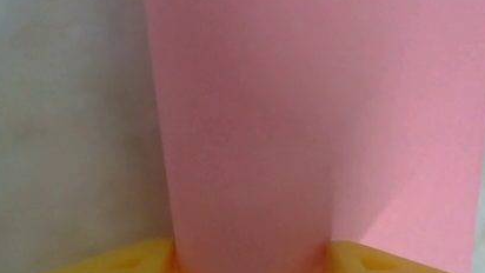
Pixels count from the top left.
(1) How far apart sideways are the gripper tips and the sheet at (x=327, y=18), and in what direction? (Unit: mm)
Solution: right: 14 mm
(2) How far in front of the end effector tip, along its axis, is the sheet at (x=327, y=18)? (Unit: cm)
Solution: 1.9 cm
